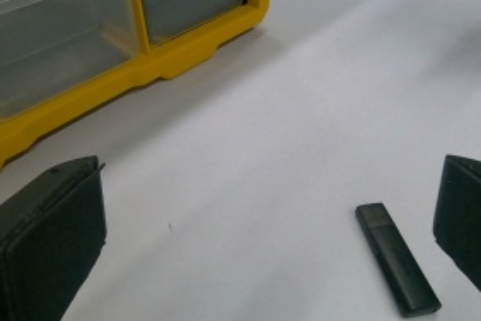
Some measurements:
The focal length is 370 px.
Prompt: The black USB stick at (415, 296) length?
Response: 2.4 inches

